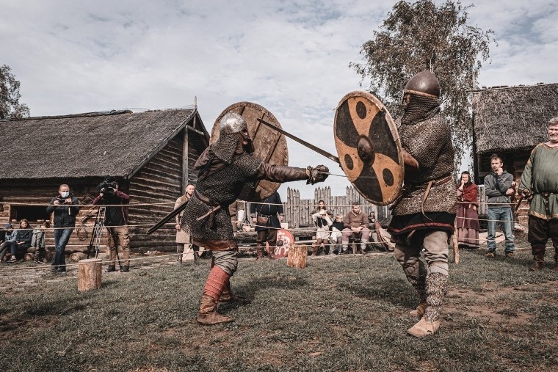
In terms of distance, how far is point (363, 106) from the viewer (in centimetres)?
317

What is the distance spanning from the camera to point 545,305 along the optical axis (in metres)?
3.58

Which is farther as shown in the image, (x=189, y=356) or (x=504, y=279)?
(x=504, y=279)

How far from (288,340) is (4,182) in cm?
1302

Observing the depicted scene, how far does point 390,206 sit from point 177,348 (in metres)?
1.95

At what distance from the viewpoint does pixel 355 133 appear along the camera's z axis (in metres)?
3.34

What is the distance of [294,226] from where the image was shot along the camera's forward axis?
1571 centimetres

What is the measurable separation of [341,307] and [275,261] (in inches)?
153

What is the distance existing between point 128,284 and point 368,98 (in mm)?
4474

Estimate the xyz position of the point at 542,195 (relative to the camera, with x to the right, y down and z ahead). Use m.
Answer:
(3.50, 0.13, 5.37)

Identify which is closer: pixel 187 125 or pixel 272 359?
pixel 272 359

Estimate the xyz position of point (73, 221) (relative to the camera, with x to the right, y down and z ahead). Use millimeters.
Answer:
(-4064, 710, 8237)

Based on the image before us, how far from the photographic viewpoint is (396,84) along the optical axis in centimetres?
1899

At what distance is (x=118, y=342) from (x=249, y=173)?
5.47 feet

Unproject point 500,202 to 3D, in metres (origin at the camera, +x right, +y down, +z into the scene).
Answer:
(3.89, 0.28, 7.13)

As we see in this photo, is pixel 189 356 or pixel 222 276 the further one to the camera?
pixel 222 276

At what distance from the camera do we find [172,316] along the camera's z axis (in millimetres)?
3770

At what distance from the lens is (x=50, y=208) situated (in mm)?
7730

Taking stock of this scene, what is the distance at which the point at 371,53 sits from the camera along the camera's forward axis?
19.4 metres

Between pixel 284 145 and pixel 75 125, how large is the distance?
13131 mm

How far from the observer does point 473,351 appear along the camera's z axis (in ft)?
8.39

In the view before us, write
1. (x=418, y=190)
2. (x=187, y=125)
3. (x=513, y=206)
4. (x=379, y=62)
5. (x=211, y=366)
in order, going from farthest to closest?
(x=379, y=62) > (x=187, y=125) > (x=513, y=206) > (x=418, y=190) > (x=211, y=366)

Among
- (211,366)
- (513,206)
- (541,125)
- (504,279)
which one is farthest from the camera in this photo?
(541,125)
